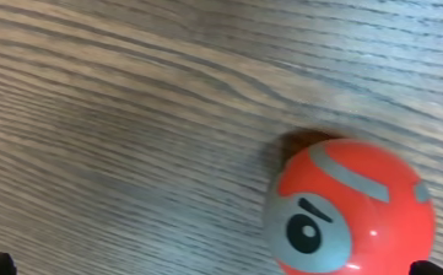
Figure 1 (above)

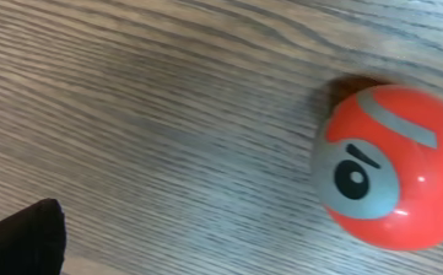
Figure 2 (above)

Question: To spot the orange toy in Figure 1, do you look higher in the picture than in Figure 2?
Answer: no

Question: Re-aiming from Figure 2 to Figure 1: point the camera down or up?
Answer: up

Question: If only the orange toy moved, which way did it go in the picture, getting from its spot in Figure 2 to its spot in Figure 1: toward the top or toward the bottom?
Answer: toward the bottom

